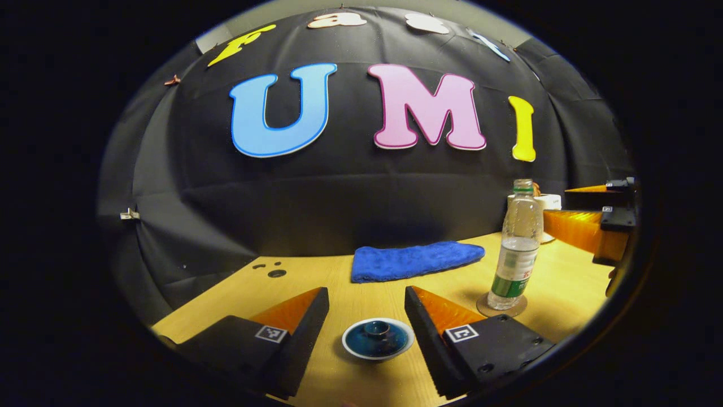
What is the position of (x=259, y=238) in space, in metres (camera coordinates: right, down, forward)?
(-0.331, 0.121, 0.506)

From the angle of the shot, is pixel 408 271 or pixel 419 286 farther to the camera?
pixel 408 271

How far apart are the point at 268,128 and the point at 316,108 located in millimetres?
137

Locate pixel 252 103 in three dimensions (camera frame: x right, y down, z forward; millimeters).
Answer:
(-301, -322, 350)

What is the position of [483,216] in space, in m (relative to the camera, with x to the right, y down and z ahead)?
(0.410, 0.041, 0.498)

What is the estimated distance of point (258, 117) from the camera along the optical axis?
366 millimetres

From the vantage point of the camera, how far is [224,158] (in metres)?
0.39

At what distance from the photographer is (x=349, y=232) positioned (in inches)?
19.79

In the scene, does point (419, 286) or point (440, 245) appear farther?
point (440, 245)

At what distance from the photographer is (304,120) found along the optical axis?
1.271 ft

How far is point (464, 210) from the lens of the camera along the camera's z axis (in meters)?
0.49

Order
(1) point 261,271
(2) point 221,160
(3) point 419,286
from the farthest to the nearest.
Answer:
(1) point 261,271 > (2) point 221,160 > (3) point 419,286

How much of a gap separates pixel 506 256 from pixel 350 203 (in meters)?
0.38

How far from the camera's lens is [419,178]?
17.78 inches

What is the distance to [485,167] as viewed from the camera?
44.3cm

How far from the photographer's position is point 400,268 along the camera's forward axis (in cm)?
40.2

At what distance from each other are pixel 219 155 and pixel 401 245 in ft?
2.08

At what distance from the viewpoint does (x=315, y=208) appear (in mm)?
472

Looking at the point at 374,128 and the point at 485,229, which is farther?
the point at 485,229

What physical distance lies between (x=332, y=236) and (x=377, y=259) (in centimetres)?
14.9

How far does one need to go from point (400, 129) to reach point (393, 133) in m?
0.02

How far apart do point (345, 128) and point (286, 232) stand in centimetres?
37.4

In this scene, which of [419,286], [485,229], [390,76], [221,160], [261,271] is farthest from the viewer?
[485,229]
